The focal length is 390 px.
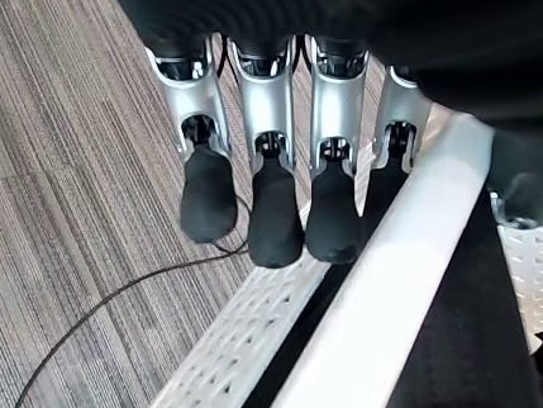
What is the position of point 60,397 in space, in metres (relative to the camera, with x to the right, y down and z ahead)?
(-0.313, 0.289, 0.639)

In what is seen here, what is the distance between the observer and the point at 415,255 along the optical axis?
6.5cm

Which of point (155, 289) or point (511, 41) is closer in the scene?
point (511, 41)

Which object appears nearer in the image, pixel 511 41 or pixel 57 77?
pixel 511 41

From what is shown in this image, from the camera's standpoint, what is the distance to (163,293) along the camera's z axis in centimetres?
77.3

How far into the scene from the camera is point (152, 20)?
3.13 inches

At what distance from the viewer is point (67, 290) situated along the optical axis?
2.262 ft

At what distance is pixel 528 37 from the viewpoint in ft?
0.164

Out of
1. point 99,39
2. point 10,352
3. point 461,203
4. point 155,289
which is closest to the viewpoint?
point 461,203

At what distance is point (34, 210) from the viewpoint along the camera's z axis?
27.82 inches

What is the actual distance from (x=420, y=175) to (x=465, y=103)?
1.6 centimetres

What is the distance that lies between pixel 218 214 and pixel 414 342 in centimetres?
6.2

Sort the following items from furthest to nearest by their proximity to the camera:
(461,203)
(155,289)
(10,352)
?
(155,289), (10,352), (461,203)

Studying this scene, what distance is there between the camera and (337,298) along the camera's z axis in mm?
64

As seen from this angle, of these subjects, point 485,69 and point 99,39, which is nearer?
point 485,69

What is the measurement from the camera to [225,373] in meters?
0.163

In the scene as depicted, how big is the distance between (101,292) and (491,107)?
2.459 ft

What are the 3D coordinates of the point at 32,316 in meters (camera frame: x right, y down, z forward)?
(-0.363, 0.171, 0.654)

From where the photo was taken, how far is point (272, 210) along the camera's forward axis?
12.2cm

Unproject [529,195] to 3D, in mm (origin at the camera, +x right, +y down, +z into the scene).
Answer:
(61, -2, 88)

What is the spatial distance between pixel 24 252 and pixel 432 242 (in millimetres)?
743

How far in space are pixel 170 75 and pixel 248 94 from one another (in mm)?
29

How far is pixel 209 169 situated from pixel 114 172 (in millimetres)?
748
